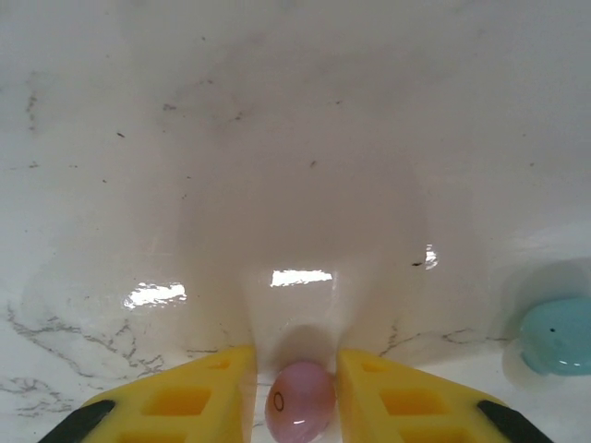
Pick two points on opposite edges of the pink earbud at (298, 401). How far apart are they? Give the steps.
Real span ≈ 1.7 cm
Edge pixels: (266, 401), (335, 401)
Span in pixels = 335 − 266 = 69 px
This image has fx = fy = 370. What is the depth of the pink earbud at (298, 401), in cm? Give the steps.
Distance from the camera = focal length × real span ÷ span in pixels = 370 × 1.7 ÷ 69 = 9.1 cm
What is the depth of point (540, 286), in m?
0.079
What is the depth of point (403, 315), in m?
0.084
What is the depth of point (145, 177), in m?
0.069
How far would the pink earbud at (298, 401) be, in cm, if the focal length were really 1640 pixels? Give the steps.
Distance from the camera = focal length × real span ÷ span in pixels = 1640 × 1.7 ÷ 69 = 40.4 cm
